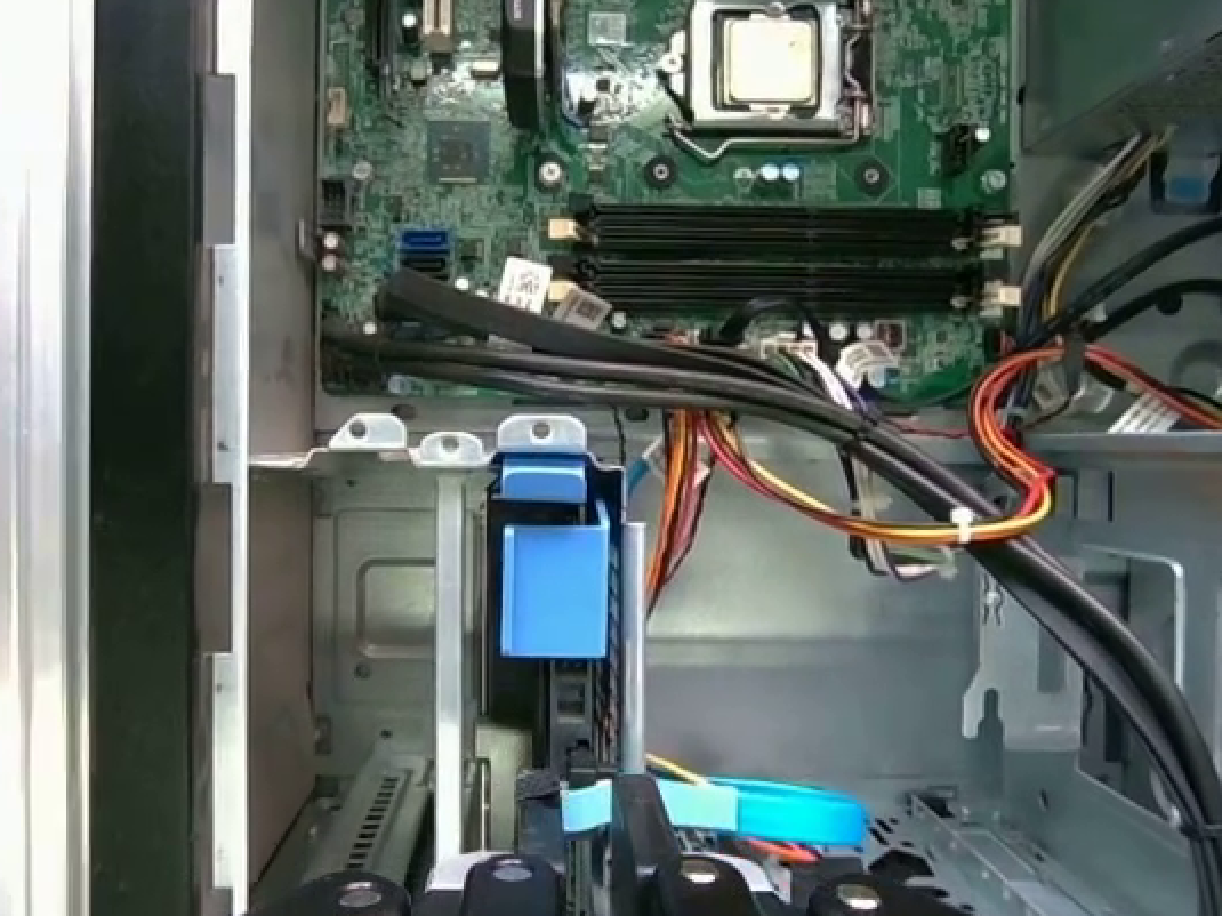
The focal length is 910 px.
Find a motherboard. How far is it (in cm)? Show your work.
Pixel: (626, 113)
Endpoints: (322, 137), (1011, 148)
Span in the image = √((1011 - 322)² + (148 - 137)²) = 689 px
Real span ≈ 24.6 cm
Depth = focal length · real span / span in the image = 910 · 24.6 / 689 = 32.5 cm
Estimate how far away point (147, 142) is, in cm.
16.1
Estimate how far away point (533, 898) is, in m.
0.104
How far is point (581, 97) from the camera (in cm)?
31.6
